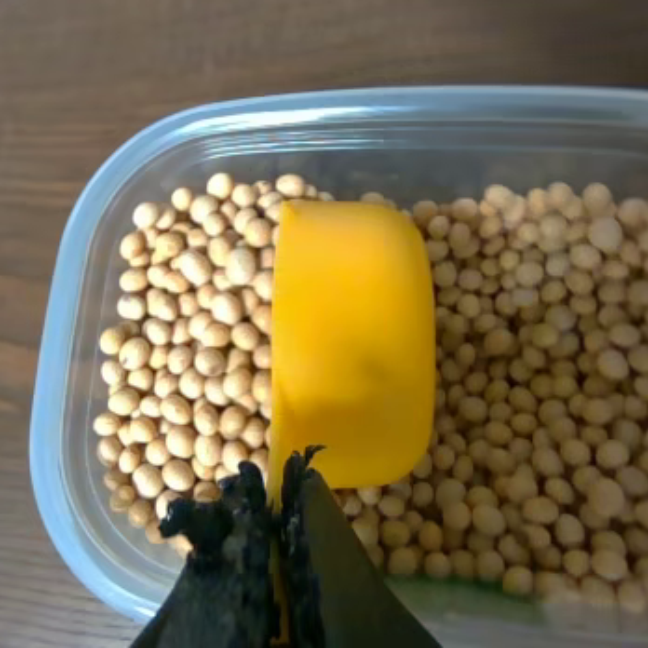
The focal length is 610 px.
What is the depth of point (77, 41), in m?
0.24
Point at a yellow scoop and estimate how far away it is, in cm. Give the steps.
Position in the image: (352, 291)
Edge pixels: (350, 486), (356, 203)
Apparent size = sqrt((356 - 350)**2 + (486 - 203)**2) = 283 px
Physical size ~ 5.5 cm
Depth = focal length * physical size / apparent size = 610 * 5.5 / 283 = 11.9 cm
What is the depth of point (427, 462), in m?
0.14
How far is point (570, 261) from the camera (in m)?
0.14
